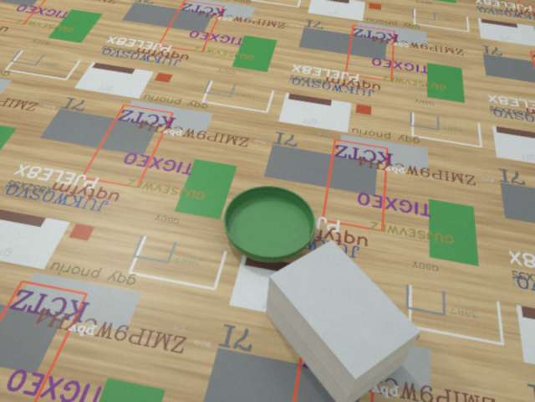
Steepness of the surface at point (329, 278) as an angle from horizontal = 0°
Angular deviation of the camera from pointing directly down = 42°
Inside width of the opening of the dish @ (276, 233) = 0.064 m
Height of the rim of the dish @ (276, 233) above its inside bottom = 0.009 m
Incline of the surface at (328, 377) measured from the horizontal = 90°
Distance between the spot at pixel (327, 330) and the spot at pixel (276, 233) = 0.109 m
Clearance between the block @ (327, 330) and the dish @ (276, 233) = 0.022 m
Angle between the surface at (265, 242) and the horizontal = 0°
